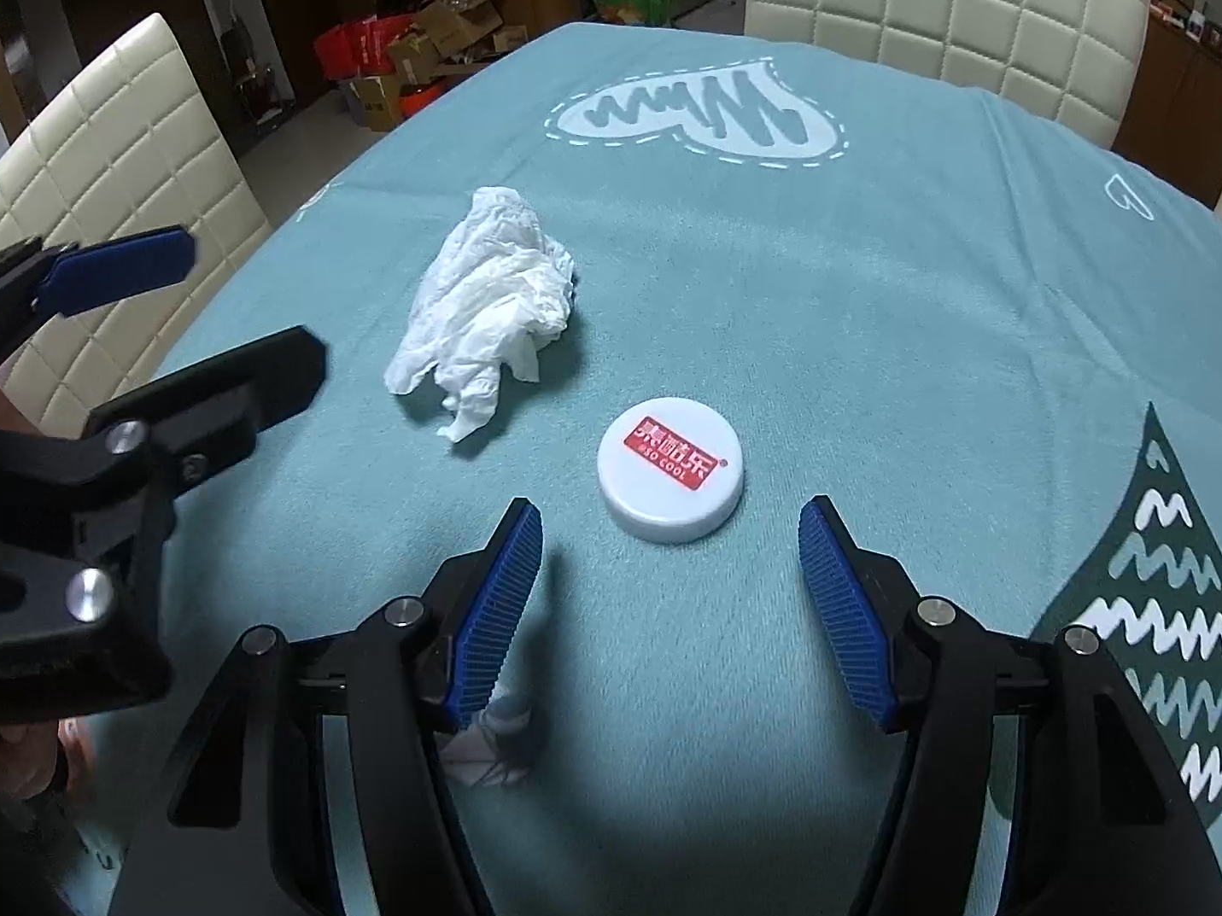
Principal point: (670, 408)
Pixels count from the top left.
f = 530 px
Question: Can you work out the 3D position of the white tissue relative to the camera? Please use x right, y down, z forward and give the numbers in cm.
Answer: (-5.2, -2.6, 14.8)

